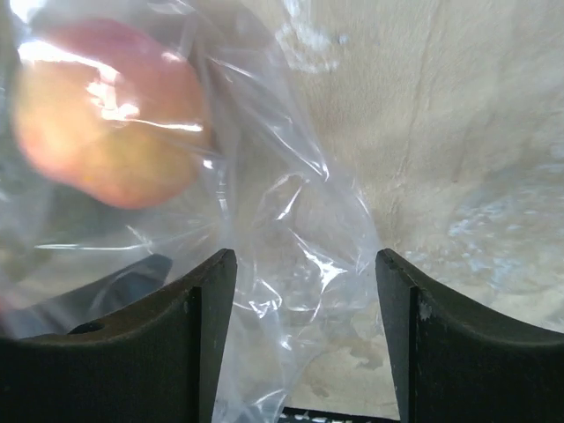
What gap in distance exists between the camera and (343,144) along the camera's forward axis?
0.570 feet

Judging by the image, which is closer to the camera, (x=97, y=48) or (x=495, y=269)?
(x=97, y=48)

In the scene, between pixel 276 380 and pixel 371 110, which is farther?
pixel 276 380

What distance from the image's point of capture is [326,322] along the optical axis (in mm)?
239

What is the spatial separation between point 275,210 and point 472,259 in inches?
4.06

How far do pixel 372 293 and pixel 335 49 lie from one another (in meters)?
0.129

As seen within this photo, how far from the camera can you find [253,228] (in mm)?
223

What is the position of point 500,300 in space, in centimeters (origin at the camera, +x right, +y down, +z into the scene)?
(10.6, 4.3, 17.6)

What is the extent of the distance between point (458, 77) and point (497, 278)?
0.313 feet

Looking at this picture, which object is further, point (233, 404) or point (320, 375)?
point (233, 404)

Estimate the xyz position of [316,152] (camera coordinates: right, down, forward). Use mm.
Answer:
(17, -28, 182)

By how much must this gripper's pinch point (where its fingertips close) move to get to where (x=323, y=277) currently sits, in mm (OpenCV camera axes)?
(15, 20, 70)

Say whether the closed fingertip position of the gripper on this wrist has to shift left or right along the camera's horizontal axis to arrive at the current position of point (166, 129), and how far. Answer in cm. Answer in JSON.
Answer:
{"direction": "left", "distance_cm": 5.7}

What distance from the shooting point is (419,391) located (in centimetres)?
9.1

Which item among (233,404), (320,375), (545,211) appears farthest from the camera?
(233,404)

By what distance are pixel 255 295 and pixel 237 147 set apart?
10.5 cm

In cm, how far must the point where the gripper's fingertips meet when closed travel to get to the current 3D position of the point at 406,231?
6.1

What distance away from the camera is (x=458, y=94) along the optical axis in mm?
141

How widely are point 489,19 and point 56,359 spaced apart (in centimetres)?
15.1

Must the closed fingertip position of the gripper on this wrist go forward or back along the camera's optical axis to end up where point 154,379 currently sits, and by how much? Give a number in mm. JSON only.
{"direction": "back", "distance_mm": 76}

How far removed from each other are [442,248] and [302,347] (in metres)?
0.132

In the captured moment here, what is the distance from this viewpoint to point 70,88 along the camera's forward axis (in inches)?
5.71

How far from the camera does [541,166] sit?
0.139 m

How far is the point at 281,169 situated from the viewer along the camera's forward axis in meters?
0.196

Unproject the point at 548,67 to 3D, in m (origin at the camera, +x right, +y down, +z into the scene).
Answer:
(0.091, -0.050, 0.123)

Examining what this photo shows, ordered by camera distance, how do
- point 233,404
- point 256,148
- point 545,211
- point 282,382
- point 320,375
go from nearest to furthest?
point 545,211 < point 256,148 < point 320,375 < point 282,382 < point 233,404

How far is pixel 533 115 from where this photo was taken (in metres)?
0.132
